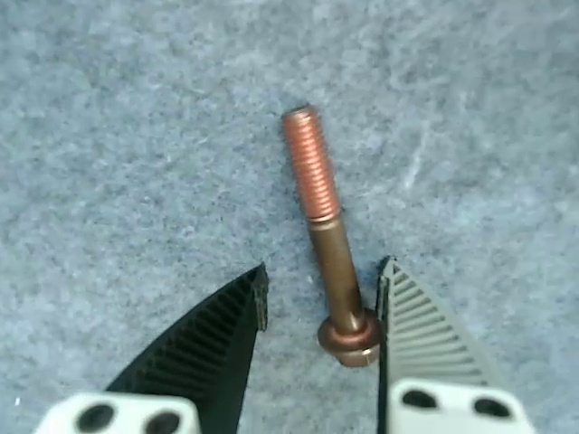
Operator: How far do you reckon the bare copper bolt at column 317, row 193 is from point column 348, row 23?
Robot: 41 mm
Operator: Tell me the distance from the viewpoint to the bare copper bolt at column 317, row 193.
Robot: 106 mm
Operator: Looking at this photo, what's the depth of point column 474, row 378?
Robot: 81 mm
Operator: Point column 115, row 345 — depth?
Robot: 137 mm
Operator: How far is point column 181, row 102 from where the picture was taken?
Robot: 102 mm
